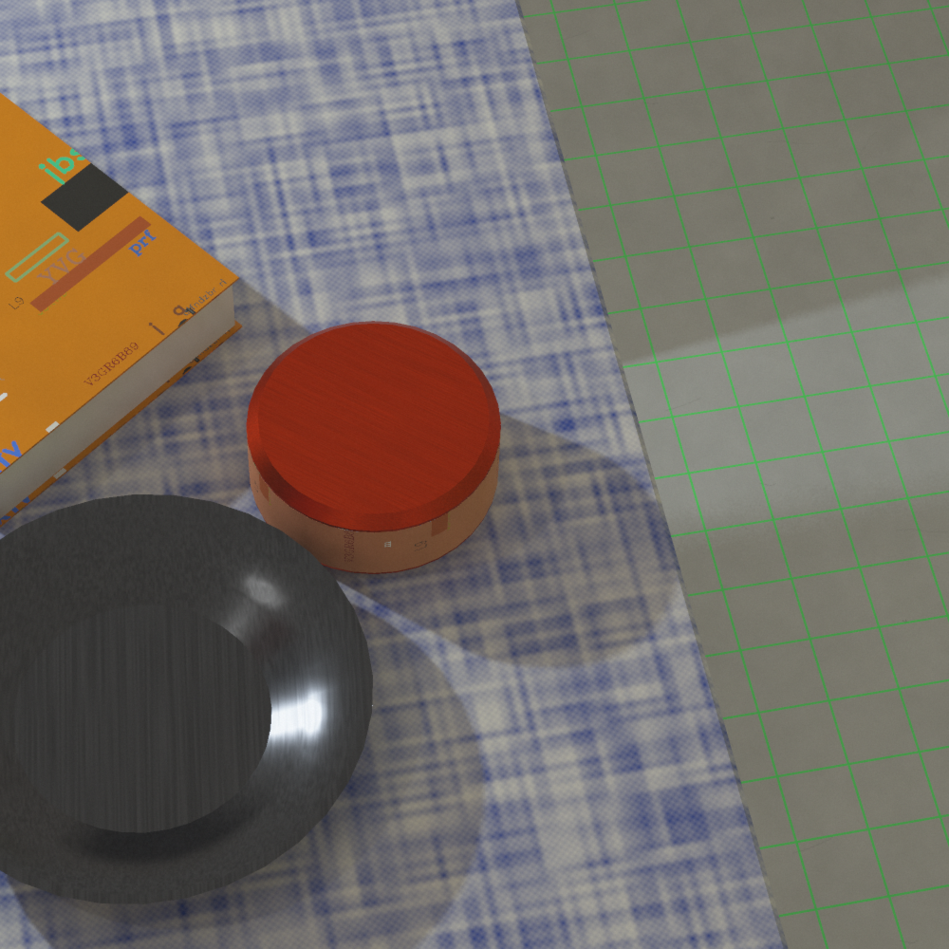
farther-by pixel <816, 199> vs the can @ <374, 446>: 1237 millimetres
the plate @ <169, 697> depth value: 969 millimetres
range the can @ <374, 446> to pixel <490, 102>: 187 millimetres
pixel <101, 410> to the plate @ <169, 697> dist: 110 millimetres
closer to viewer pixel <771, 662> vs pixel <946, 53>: pixel <771, 662>
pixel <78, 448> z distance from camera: 1021 millimetres
